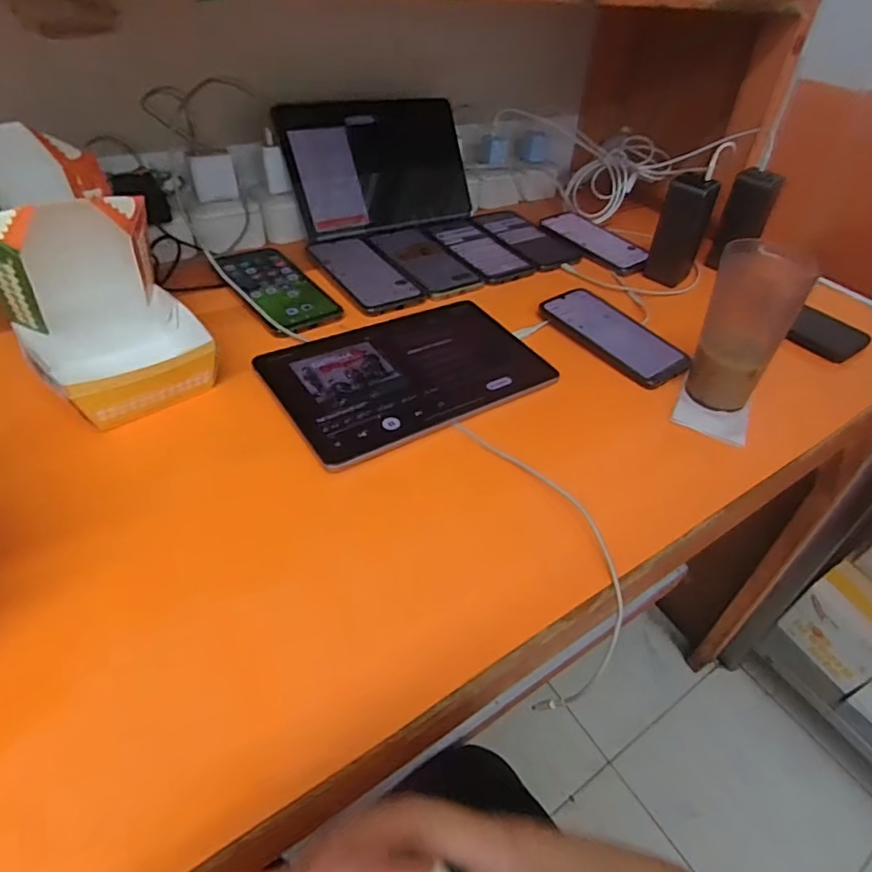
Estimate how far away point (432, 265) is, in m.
0.716
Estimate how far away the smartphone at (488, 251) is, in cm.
75.6
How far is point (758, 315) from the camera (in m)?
0.499
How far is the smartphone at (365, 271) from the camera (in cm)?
67.6
